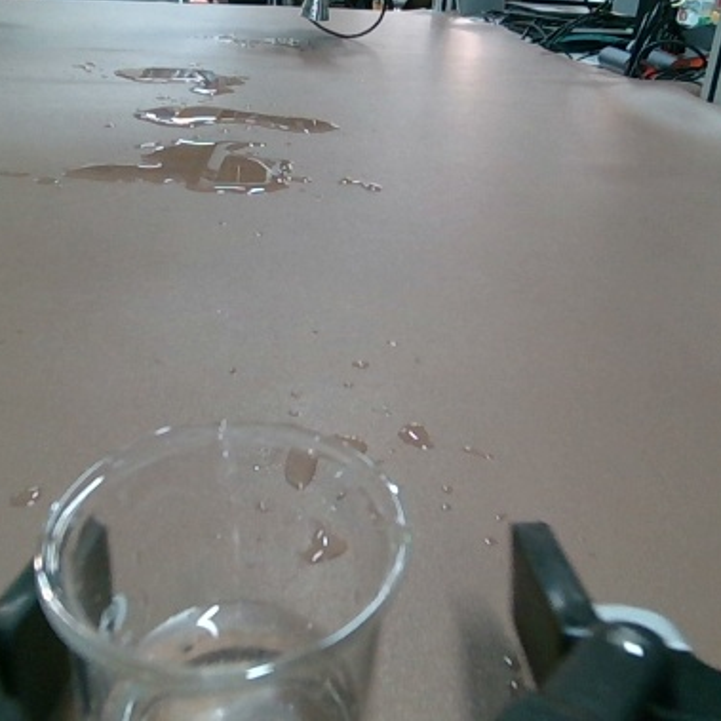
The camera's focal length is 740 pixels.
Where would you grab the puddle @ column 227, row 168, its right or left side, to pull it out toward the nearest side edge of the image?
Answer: Left.
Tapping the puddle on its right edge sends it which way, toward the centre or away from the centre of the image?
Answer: Away from the centre.
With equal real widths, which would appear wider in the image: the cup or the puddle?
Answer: The cup.
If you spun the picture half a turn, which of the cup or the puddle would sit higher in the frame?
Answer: The cup.
